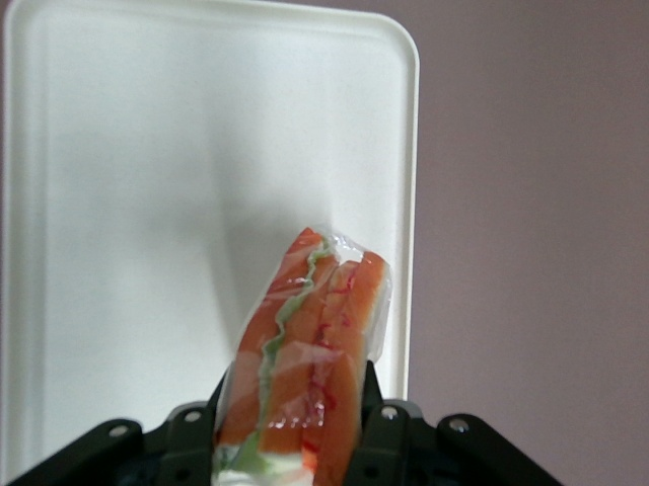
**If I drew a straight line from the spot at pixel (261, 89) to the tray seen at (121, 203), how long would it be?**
124 mm.

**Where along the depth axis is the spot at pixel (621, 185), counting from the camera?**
319 mm.

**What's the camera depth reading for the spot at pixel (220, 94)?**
270 mm.

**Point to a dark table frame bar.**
No dark table frame bar visible.

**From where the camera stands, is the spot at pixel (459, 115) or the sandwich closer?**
The sandwich.

